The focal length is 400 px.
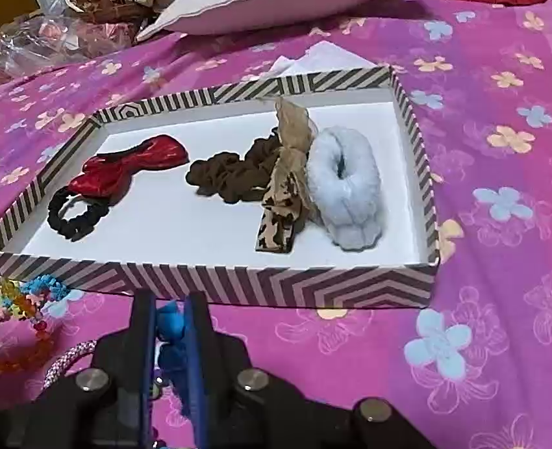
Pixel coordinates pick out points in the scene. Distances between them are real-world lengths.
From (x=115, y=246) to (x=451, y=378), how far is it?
0.247m

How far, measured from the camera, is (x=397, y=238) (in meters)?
0.244

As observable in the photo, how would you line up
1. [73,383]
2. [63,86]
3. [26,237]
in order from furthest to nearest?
[63,86], [26,237], [73,383]

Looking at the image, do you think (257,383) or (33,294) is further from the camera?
(33,294)

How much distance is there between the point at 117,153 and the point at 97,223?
0.074 meters

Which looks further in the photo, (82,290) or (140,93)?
(140,93)

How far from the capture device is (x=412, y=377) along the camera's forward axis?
180 millimetres

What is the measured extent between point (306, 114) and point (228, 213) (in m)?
0.100

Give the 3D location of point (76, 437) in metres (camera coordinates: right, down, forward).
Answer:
(-0.033, 0.040, 0.058)

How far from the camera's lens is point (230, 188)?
11.42 inches

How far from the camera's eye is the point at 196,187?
320 millimetres

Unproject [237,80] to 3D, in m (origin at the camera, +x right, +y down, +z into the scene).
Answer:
(-0.043, -0.180, 0.475)

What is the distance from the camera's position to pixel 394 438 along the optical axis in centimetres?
6.7

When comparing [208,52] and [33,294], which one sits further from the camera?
[208,52]

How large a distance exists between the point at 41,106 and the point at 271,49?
16.99 inches

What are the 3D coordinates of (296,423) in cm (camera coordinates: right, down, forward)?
(0.6, 3.8, 7.0)

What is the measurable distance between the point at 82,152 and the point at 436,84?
0.386m

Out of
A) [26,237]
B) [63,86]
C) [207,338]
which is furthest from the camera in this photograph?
[63,86]

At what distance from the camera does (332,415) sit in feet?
0.258

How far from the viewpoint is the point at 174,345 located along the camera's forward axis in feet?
0.381

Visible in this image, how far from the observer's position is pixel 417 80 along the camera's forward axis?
1.269 feet

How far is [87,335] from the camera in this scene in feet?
0.746

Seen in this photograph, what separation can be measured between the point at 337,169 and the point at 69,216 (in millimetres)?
243
